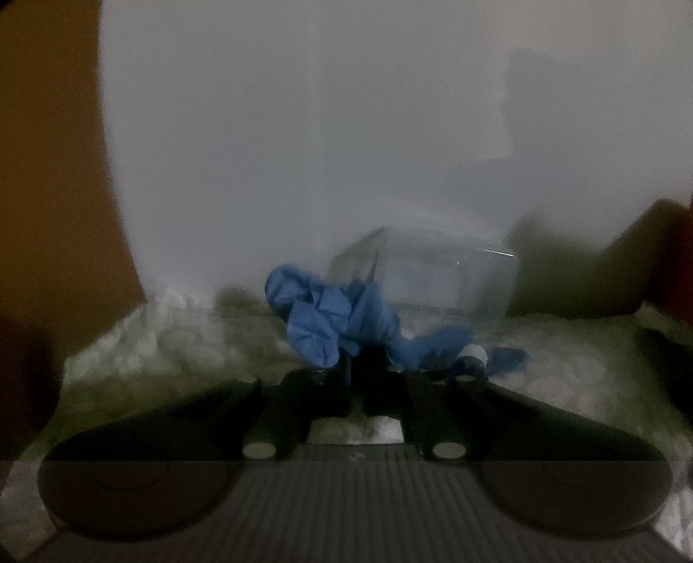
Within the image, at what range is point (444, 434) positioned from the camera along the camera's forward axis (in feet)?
0.217

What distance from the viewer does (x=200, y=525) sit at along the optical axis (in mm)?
40

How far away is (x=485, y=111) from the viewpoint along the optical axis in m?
0.127

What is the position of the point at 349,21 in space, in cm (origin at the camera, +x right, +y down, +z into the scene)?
(-0.4, -12.1, 10.4)

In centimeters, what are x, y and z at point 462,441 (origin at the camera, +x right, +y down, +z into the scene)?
(2.4, 3.4, 6.3)

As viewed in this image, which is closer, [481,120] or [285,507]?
[285,507]

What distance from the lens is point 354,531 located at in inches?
1.71

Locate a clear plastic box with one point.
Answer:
[437,277]

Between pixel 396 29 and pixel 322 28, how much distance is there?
0.033m

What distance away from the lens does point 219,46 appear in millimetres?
107

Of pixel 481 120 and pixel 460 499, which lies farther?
pixel 481 120

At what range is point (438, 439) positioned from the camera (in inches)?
2.56

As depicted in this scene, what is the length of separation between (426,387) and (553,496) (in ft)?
0.161

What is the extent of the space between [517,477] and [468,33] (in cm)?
16.7

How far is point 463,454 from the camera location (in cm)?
5.9

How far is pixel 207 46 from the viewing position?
4.20 inches

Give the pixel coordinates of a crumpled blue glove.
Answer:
(333, 316)
